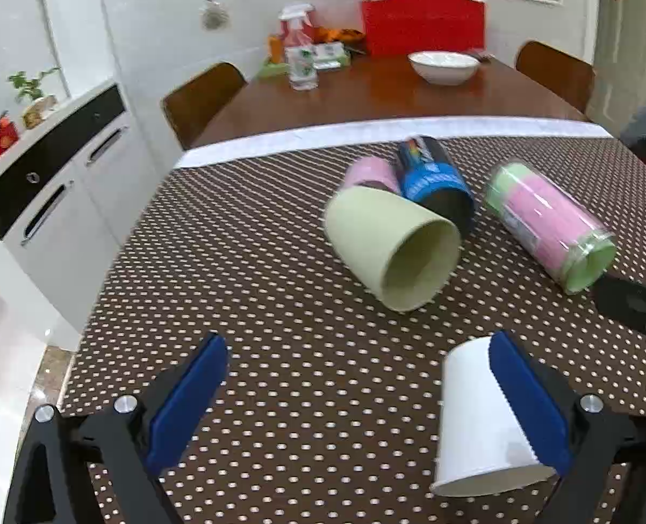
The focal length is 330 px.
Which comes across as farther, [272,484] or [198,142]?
[198,142]

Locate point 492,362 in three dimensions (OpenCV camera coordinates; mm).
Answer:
(61, 38, 106)

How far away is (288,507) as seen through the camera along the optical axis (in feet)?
0.561

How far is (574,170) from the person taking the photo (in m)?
0.360

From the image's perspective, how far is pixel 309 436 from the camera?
0.206 metres

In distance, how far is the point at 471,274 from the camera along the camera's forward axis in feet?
0.917

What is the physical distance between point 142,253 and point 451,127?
1.630 feet

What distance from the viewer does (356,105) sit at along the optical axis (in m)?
0.596

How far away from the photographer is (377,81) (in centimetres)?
70.6

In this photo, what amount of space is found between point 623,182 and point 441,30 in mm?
823

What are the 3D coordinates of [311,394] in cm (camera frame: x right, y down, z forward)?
(-1.0, 9.7, 22.9)

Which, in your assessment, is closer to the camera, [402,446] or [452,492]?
[452,492]

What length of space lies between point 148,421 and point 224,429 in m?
0.174

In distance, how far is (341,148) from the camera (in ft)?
1.553

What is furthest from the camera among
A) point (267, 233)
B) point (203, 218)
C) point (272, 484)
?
point (203, 218)

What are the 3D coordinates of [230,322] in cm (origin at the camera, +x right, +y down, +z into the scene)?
(-8.3, 5.5, 28.5)

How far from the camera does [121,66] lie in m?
1.087

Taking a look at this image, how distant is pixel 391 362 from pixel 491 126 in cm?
44.9

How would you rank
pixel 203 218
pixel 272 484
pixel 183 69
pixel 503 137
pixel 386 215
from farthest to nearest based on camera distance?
pixel 183 69 > pixel 503 137 > pixel 203 218 > pixel 386 215 > pixel 272 484

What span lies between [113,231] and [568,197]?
1.439 meters

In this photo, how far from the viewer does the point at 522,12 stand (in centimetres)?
85.7

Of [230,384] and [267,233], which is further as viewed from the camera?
[267,233]

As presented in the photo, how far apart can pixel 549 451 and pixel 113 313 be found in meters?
0.382
